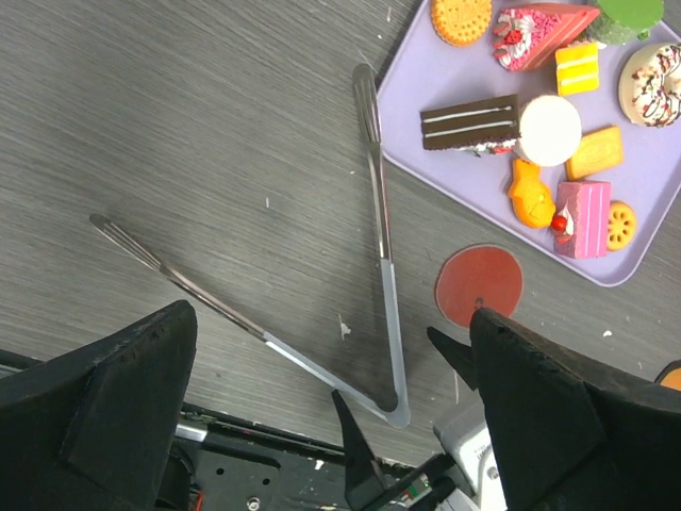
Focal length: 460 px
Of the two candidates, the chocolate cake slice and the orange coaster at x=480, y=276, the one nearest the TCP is the chocolate cake slice.
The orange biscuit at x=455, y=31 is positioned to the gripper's right.
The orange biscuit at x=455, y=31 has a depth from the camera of 34 centimeters.
